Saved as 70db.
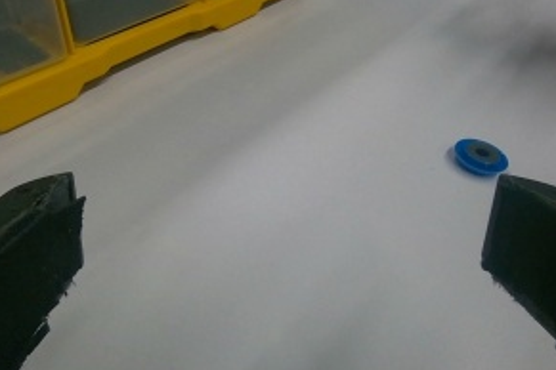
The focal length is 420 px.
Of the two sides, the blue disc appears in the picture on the right.
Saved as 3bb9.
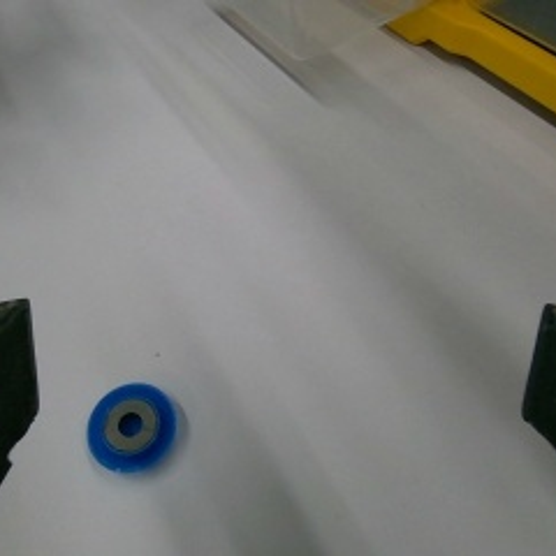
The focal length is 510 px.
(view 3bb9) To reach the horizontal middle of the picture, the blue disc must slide right.
